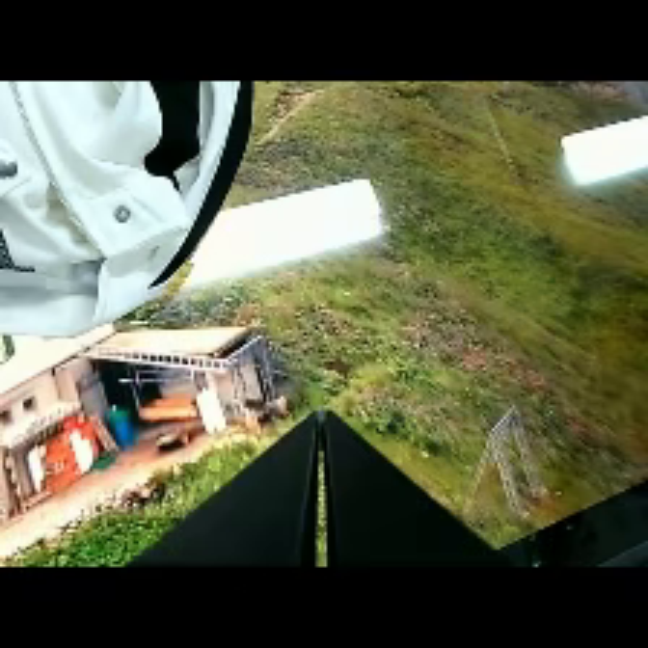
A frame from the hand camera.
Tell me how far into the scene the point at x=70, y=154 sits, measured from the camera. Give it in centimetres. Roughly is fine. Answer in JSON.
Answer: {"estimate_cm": 45}
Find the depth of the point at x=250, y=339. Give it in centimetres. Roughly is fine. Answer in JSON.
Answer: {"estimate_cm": 50}
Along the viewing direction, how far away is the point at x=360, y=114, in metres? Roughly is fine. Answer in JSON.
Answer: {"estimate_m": 0.57}
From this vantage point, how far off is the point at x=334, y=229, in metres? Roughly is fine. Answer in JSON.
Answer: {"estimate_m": 0.54}
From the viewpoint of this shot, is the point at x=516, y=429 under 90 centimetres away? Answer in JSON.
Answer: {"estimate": true}
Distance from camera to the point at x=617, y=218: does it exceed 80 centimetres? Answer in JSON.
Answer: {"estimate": false}
